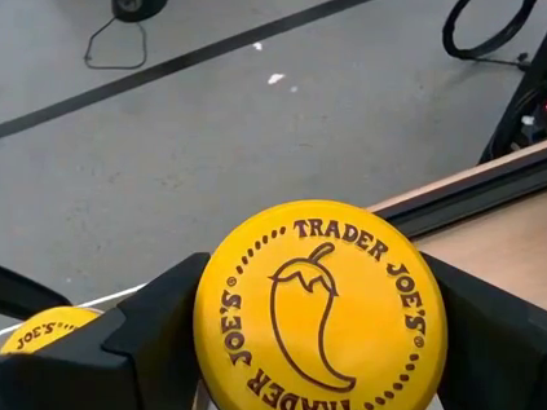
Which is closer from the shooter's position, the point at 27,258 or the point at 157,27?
the point at 27,258

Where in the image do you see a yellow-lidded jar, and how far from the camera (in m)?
(320,314), 0.076 m

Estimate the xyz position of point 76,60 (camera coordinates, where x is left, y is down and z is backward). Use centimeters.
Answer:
(78.2, -57.6, -163.7)

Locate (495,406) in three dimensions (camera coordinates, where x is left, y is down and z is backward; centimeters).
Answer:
(-3.6, 3.3, -6.8)

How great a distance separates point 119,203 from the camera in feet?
4.294

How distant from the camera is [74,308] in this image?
5.56 inches

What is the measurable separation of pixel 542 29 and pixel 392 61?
483mm

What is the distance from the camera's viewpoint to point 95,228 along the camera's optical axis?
4.215ft

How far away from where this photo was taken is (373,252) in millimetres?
82

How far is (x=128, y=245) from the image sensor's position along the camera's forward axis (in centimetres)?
124.1

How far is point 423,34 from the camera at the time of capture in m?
1.412

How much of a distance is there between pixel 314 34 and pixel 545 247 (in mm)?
1403

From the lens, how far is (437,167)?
1190 millimetres

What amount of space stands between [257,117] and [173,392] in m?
1.334

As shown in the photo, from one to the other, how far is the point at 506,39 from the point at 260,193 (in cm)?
87.1

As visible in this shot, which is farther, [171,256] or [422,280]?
[171,256]

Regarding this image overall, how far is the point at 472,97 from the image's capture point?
127.2 centimetres
